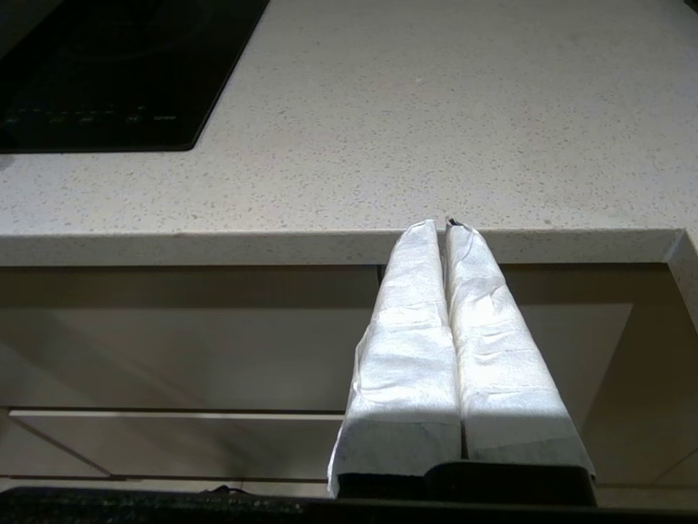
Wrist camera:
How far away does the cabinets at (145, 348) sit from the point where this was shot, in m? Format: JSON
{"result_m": 0.526}
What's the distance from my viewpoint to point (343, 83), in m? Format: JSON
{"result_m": 0.482}
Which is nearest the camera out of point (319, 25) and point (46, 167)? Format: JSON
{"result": "point (46, 167)"}
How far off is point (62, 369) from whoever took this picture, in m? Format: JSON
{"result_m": 0.581}
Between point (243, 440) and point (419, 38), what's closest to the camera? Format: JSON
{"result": "point (419, 38)"}
